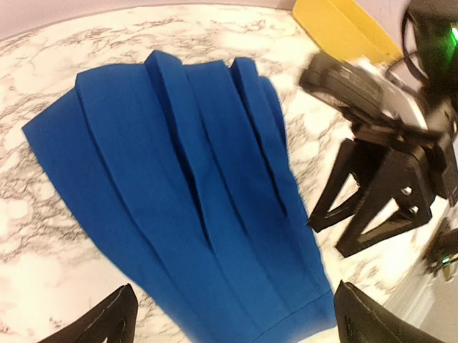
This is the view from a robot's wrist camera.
in-plane offset from the gripper's centerline to the blue cloth at 162,153:
Left 3.1 in, then up 0.2 in.
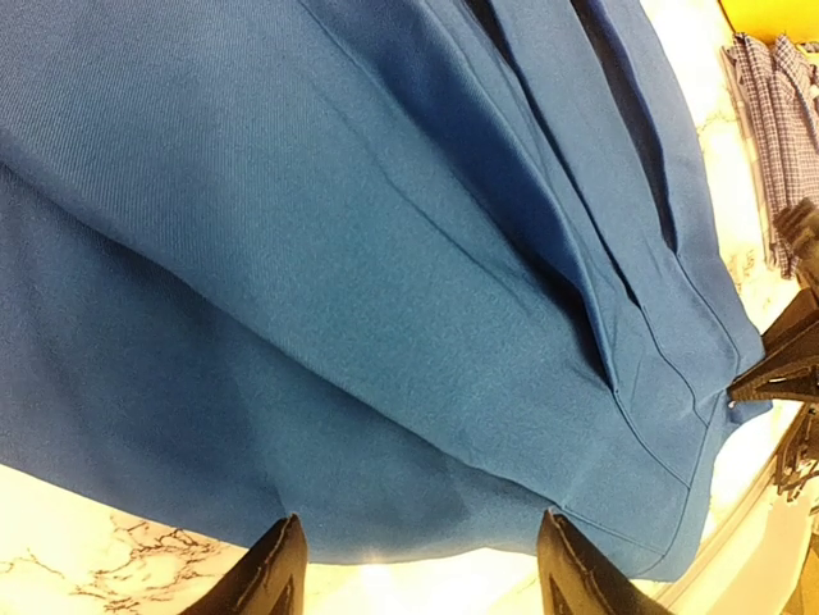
in-plane offset from the gripper's centerline to the blue cloth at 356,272:
Left 0.8 in, then up 1.8 in.
